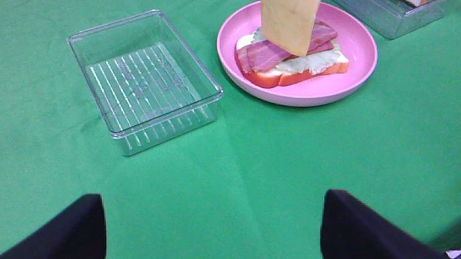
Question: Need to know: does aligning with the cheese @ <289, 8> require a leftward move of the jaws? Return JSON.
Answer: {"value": false}

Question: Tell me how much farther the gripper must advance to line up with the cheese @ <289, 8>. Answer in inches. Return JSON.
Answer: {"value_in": 13.9}

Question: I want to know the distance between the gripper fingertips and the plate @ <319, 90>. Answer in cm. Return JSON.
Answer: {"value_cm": 40.1}

